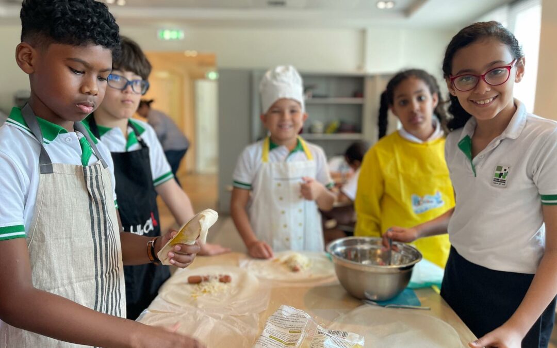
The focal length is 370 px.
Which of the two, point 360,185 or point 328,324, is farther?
point 360,185

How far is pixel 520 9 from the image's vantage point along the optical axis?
3990 mm

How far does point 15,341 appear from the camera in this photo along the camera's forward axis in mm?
709

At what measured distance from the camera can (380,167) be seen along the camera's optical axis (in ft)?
5.11

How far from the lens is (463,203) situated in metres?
1.03

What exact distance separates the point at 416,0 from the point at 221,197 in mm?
3790

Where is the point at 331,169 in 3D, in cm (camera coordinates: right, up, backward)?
(60, 5, -417)

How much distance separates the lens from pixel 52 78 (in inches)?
26.4

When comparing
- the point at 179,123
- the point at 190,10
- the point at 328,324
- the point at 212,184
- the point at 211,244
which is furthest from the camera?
the point at 179,123

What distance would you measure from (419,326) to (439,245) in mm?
646

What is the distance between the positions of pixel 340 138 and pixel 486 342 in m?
5.04

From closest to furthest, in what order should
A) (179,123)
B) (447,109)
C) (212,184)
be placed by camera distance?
(447,109)
(212,184)
(179,123)

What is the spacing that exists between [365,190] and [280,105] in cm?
53

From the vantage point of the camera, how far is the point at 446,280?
45.1 inches

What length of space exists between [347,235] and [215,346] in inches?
89.5

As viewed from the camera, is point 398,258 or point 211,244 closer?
point 398,258

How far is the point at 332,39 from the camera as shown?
5.74 m

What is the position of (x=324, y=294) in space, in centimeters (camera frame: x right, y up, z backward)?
(14, -37, -114)

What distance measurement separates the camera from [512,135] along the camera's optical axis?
0.92 m

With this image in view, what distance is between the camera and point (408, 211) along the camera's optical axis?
4.90ft

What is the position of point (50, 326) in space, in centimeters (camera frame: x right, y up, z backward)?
(-38, -26, -62)

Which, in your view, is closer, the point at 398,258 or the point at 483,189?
the point at 483,189

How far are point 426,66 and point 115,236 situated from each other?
19.1ft
